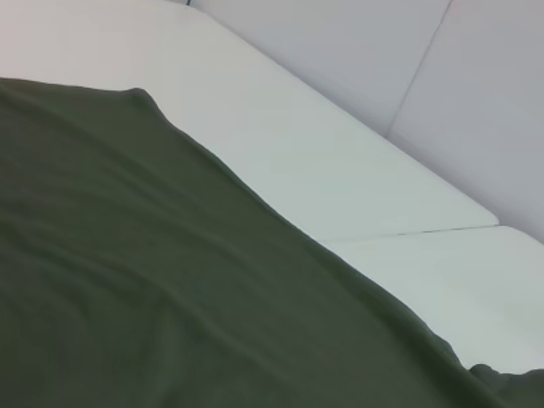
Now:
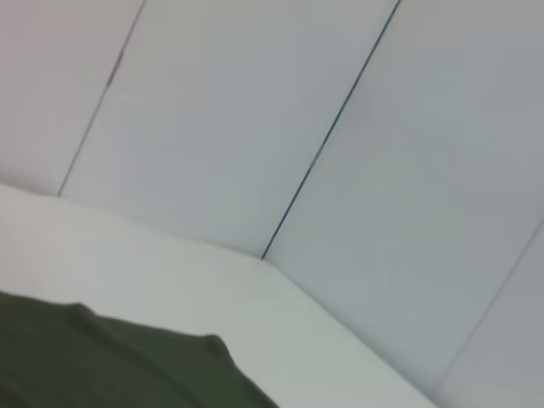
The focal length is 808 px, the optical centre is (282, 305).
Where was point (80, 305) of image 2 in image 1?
out of view
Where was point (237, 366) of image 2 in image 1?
[167, 118]
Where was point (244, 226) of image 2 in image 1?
out of view
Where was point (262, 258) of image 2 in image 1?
[187, 4]
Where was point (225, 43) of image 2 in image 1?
out of view
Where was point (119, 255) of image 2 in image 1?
[18, 11]
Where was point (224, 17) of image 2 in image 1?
out of view
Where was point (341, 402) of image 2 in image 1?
[287, 148]
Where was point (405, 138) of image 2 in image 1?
out of view
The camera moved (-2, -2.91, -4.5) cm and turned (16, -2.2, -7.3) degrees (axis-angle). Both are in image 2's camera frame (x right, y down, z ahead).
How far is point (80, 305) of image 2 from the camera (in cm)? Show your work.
In image 1: out of view, so can't triangulate
Depth ≈ 72.3 cm
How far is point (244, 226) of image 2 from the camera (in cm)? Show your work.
In image 1: out of view, so can't triangulate
Depth ≈ 123.8 cm
